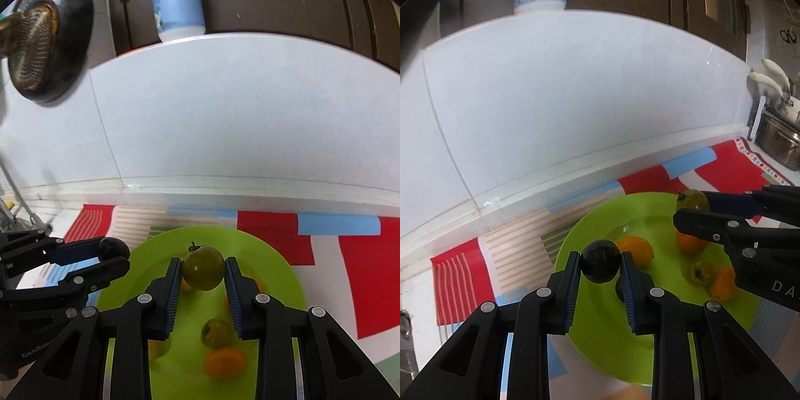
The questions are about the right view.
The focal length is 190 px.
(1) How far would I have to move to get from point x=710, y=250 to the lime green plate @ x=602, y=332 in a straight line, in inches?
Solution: 5.8 in or so.
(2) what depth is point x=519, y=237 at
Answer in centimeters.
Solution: The depth is 20.7 cm.
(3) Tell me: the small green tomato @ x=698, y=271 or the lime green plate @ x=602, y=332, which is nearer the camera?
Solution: The lime green plate, by the look of it.
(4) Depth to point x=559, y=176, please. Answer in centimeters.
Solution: Close to 23.2 cm.
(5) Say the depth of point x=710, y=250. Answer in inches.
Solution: About 7.3 in.
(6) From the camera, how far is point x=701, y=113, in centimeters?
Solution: The camera is 30.3 cm from point x=701, y=113.
